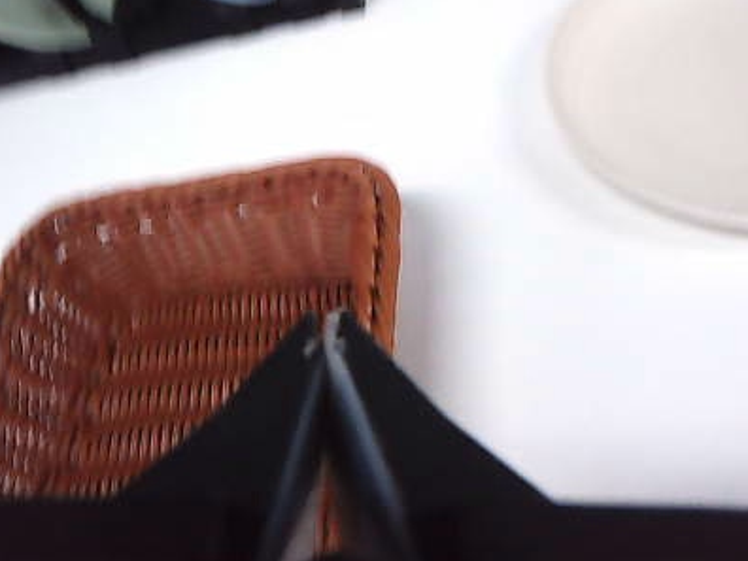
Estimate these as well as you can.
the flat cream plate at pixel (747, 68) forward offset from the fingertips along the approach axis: 29.3 cm.
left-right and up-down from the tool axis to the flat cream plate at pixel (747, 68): 20.0 cm to the right / 3.0 cm down.
